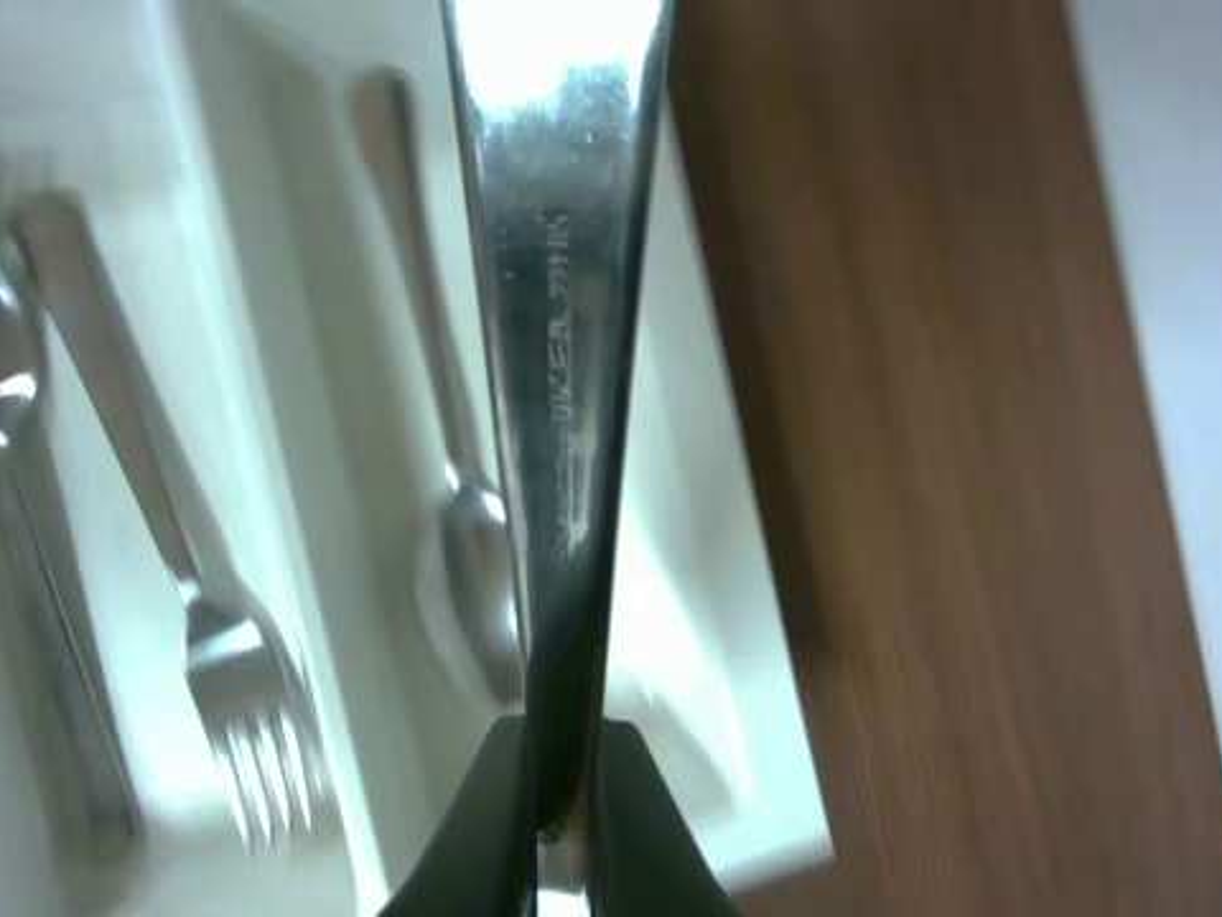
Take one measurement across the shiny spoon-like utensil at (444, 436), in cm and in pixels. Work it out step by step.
Actual span ~ 19.2 cm
Opposite edges: (398, 75), (478, 694)
Span in the image = sqrt((478 - 398)**2 + (694 - 75)**2) = 624 px
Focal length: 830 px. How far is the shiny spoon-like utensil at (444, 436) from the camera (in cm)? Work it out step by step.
Distance = focal length * actual span / span in the image = 830 * 19.2 / 624 = 25.5 cm
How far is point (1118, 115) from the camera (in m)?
0.299
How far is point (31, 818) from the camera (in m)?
0.226
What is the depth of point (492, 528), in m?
0.251
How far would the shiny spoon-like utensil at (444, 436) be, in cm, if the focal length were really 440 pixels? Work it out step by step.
Distance = focal length * actual span / span in the image = 440 * 19.2 / 624 = 13.5 cm
